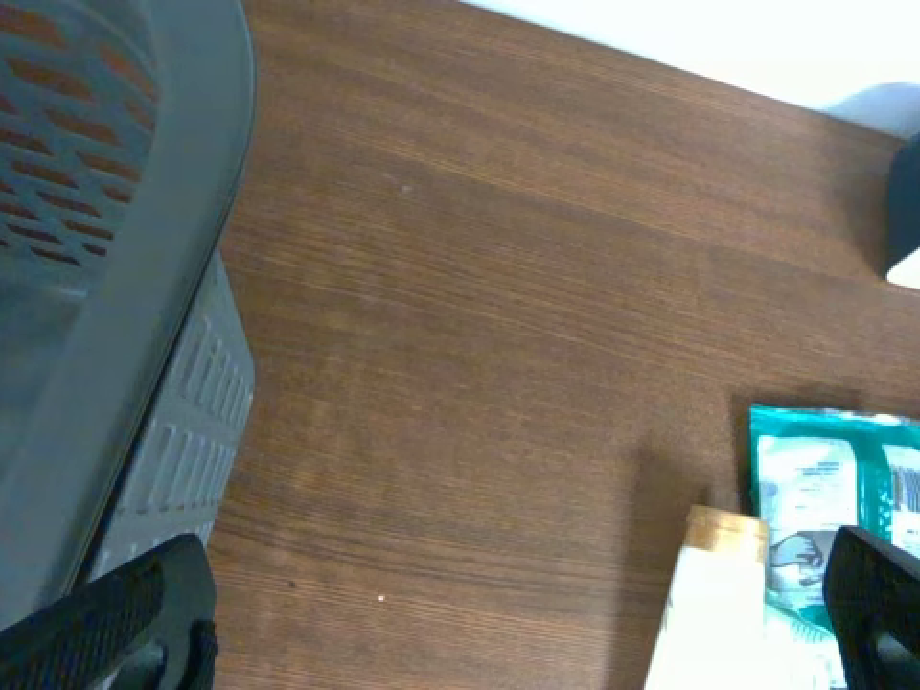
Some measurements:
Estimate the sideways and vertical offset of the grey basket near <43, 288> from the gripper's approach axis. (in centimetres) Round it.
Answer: 27 cm to the left; 5 cm down
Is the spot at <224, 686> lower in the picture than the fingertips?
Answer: Yes
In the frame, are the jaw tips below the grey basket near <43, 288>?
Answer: Yes
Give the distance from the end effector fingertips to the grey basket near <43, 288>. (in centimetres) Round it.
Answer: About 38 cm
